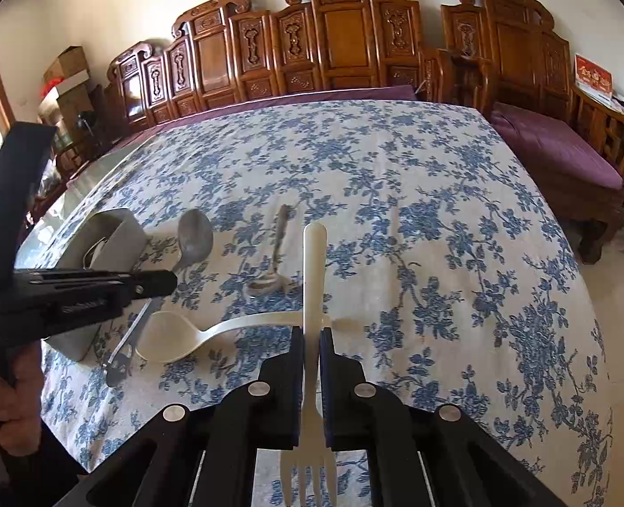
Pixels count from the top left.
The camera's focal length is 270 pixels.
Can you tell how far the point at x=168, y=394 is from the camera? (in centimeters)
It's roughly 18.4 cm from the lens.
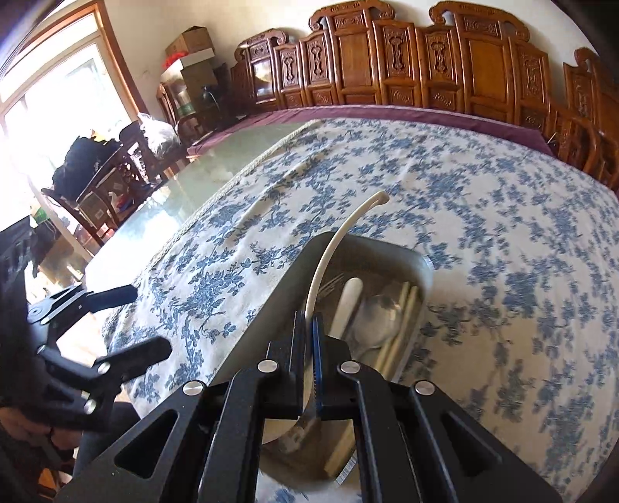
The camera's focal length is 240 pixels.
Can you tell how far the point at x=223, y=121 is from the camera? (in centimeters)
It's roughly 149.7 cm from the lens.
